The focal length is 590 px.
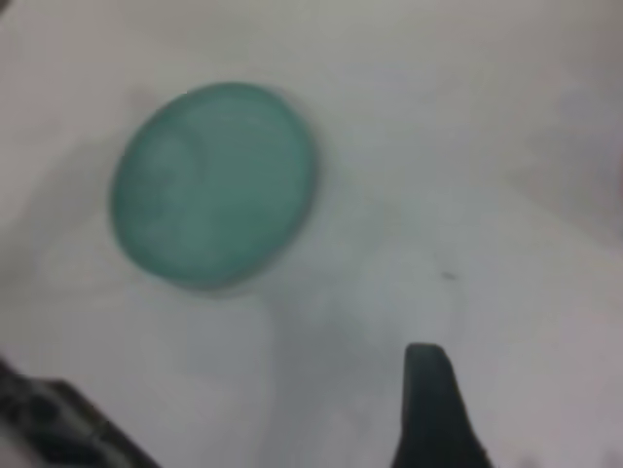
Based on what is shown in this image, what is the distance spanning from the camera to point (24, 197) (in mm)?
629

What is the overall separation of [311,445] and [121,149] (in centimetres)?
35.7

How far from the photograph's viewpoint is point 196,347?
488 millimetres

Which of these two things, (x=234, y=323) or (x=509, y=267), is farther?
(x=234, y=323)

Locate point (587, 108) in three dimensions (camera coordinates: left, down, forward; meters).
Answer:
(-0.215, -0.100, 0.458)

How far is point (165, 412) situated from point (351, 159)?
10.17 inches

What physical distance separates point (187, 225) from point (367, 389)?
0.220m

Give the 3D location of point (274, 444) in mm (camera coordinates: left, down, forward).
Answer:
(23, 149, 433)

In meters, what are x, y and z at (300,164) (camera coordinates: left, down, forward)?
(0.005, -0.065, 0.517)

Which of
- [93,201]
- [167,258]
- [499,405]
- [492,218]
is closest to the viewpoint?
[499,405]

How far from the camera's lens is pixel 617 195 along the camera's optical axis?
1.389 ft

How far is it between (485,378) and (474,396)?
1.4 centimetres

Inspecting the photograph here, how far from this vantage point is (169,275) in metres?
0.512

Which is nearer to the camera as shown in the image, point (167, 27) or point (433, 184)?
point (433, 184)

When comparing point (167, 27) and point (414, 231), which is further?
point (167, 27)

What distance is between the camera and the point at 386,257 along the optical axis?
46.2 centimetres

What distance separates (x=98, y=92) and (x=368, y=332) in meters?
0.417

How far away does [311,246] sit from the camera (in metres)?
0.489

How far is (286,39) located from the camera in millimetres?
593

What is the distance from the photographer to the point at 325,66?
562 millimetres

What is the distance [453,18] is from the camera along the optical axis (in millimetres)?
535

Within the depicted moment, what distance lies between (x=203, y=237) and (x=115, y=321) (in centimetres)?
10.8

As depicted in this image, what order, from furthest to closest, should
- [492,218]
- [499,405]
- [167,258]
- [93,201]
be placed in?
[93,201] > [167,258] > [492,218] > [499,405]
